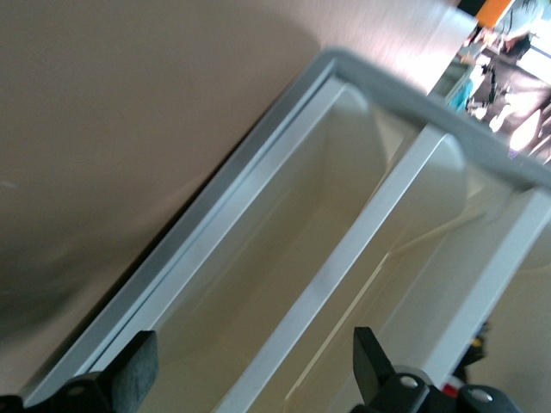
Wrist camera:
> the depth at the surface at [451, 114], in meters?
0.182 metres
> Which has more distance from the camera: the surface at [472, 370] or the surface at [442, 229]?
the surface at [442, 229]
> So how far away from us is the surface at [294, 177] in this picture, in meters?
0.235 metres
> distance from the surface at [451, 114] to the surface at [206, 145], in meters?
0.134 metres
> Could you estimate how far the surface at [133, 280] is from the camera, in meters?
0.181 metres
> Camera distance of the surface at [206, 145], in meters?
0.171 metres
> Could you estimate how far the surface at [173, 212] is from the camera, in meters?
0.186 metres
